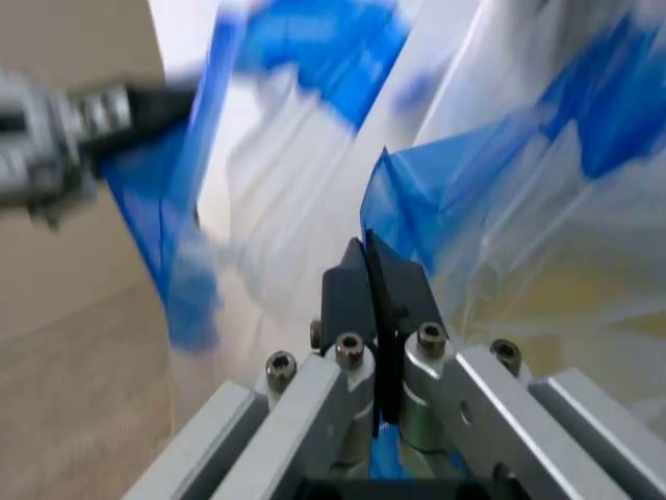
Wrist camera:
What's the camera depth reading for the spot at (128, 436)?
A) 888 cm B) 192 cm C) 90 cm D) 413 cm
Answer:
C
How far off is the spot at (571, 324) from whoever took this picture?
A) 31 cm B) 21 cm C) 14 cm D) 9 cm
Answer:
B
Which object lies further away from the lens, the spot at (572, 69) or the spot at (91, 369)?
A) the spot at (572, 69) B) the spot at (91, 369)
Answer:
B
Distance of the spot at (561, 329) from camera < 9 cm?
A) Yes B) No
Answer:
B
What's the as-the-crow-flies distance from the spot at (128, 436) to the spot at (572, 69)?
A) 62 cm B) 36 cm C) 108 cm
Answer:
C
